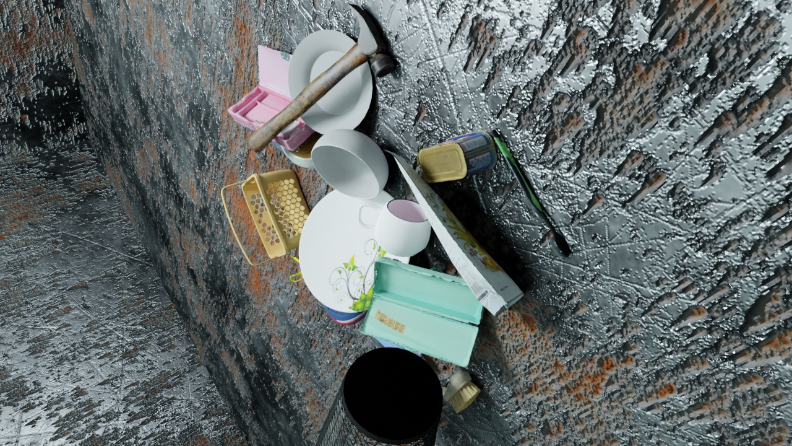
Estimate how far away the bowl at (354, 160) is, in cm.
96.1
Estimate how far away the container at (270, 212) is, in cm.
125.4
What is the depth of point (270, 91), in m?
1.063
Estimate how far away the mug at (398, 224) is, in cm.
91.5
